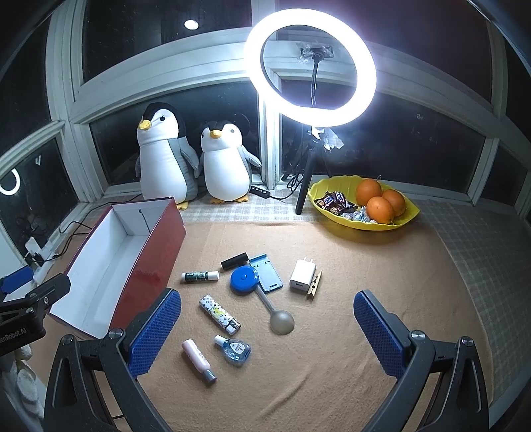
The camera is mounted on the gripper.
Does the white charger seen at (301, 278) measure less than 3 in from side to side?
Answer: Yes
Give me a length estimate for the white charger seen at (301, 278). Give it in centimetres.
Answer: That's around 5.3 cm.
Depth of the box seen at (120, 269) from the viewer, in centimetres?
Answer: Roughly 37.0 cm from the viewpoint.
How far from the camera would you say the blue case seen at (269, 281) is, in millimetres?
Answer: Looks like 352 mm.
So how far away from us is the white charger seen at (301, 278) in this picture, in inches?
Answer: I'd estimate 13.2 in.
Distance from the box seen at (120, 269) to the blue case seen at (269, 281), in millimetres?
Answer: About 333 mm.
